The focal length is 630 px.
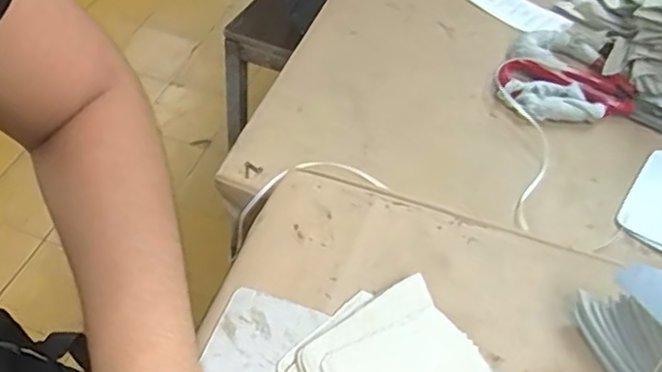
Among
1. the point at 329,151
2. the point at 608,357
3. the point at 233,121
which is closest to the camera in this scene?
the point at 608,357

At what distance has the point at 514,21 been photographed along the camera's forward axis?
0.68 meters

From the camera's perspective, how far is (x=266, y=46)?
1.02 m

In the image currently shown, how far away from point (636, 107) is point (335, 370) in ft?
1.30

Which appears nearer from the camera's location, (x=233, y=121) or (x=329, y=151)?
(x=329, y=151)

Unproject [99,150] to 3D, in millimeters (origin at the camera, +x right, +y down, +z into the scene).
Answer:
(-121, -19, 324)

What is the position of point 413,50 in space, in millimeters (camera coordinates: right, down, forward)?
(76, -128, 625)

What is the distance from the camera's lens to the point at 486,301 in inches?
15.85

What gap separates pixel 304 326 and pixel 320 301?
0.070ft

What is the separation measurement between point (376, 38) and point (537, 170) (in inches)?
8.01

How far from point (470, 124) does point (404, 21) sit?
142mm

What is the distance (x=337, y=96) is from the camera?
0.58m

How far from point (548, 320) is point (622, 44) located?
334 millimetres

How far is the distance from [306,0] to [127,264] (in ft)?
2.34

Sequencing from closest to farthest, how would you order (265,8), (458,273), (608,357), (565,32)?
(608,357)
(458,273)
(565,32)
(265,8)

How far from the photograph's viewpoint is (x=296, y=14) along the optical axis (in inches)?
38.75

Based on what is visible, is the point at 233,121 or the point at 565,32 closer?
the point at 565,32

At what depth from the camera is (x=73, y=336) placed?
53.9 centimetres

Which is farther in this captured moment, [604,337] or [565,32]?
[565,32]

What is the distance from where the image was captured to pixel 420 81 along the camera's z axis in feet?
1.96

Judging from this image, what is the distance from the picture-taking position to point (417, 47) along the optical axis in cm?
62.9

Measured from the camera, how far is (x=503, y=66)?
0.60m

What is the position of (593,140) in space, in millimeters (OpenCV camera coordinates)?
(222, -37, 570)
